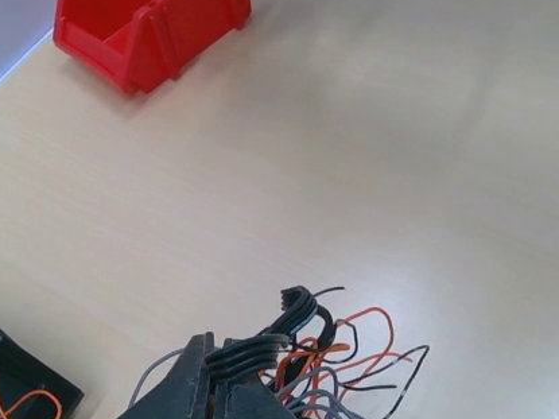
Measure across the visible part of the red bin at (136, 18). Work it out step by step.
Physical span ~ 18.1 cm
Edges: (55, 26), (241, 26)
Span in the image = 241 - 55 = 186 px
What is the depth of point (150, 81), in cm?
49.5
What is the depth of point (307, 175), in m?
0.43
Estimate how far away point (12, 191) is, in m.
0.47
